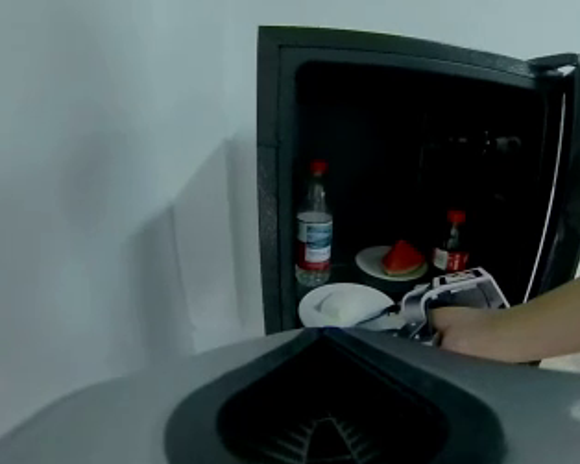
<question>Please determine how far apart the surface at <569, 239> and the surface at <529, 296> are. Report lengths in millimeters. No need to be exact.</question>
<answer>98 mm</answer>
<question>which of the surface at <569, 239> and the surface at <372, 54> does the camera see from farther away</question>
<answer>The surface at <569, 239></answer>
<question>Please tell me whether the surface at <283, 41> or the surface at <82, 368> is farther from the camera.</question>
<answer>The surface at <82, 368></answer>
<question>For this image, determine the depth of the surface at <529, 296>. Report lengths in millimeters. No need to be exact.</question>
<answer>314 mm</answer>
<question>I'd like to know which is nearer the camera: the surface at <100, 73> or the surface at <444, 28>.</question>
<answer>The surface at <100, 73></answer>
